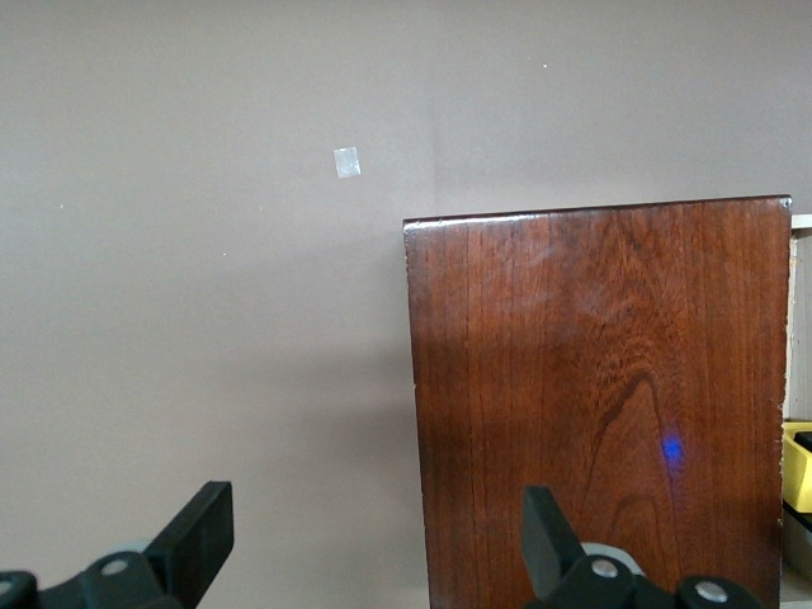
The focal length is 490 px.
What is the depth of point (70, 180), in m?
0.52
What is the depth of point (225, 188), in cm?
52.4
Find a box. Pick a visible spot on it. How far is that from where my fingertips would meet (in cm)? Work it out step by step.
Where the fingertips would meet: pixel (379, 495), depth ~ 16.4 cm
Box: pixel (595, 406), depth ~ 33.8 cm
Forward = object depth - fingertip depth = 33.8 - 16.4 = 17.4 cm
Right of the fingertips ~ 13.8 cm
Down from the fingertips ~ 0.4 cm
Straight-line distance = sqrt(forward**2 + right**2 + down**2) = sqrt(17.4**2 + 13.8**2 + 0.4**2) = 22.2 cm
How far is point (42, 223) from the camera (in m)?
0.53
